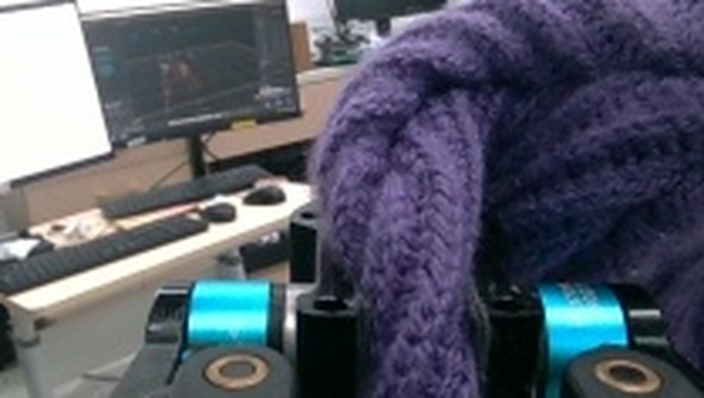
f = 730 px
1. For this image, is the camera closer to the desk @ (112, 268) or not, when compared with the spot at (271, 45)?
yes
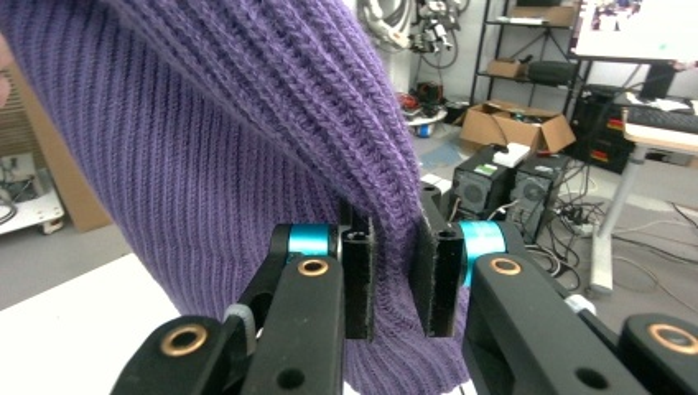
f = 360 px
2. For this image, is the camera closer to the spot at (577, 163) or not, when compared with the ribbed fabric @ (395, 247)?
no
